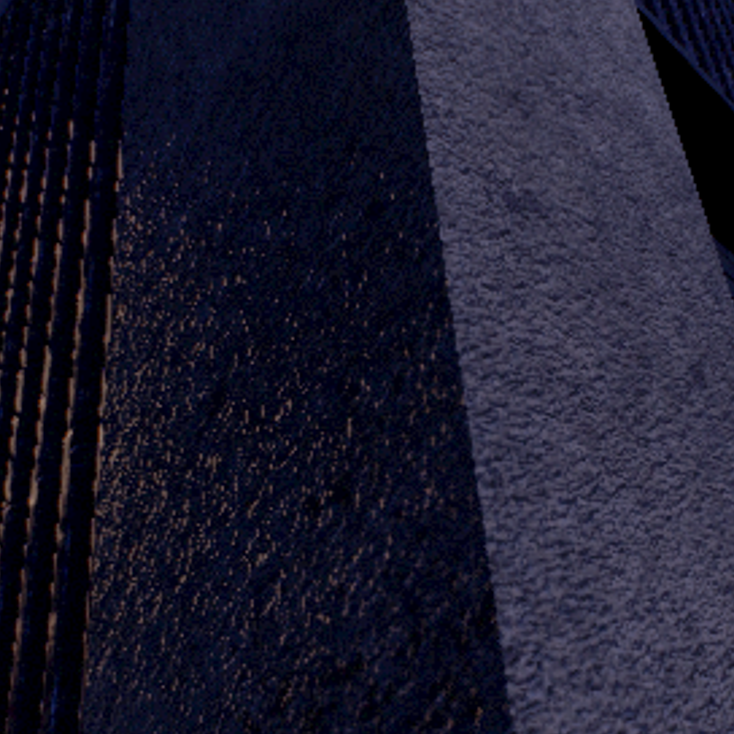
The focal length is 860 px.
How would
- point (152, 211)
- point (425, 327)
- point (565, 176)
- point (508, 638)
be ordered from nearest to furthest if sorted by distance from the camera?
point (508, 638)
point (425, 327)
point (565, 176)
point (152, 211)

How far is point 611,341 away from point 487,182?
0.22m

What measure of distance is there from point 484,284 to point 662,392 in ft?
1.01

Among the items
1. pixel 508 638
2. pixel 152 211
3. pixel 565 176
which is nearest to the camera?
pixel 508 638

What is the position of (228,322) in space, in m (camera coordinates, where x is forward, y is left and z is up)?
(1.12, 0.16, 0.05)

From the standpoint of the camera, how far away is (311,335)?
3.13 ft

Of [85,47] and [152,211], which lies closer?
[152,211]

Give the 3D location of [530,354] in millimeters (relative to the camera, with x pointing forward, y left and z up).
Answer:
(833, -163, 10)

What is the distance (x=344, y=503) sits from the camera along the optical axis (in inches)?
32.1

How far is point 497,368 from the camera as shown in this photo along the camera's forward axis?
30.9 inches

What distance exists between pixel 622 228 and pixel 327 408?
520mm

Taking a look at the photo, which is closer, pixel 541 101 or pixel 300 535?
pixel 300 535

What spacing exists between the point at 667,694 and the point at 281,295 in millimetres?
606

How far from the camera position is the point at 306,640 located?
2.61 ft

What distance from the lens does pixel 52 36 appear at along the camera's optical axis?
128 inches

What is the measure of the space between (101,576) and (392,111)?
698mm

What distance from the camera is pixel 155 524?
1.11 meters

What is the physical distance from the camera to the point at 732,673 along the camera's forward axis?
800 millimetres

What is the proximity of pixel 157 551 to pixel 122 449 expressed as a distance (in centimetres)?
22

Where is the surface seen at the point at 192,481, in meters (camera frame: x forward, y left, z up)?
(1.07, 0.20, -0.14)

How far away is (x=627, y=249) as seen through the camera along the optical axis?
1.13m

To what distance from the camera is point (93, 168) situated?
2457 millimetres

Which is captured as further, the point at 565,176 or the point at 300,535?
the point at 565,176
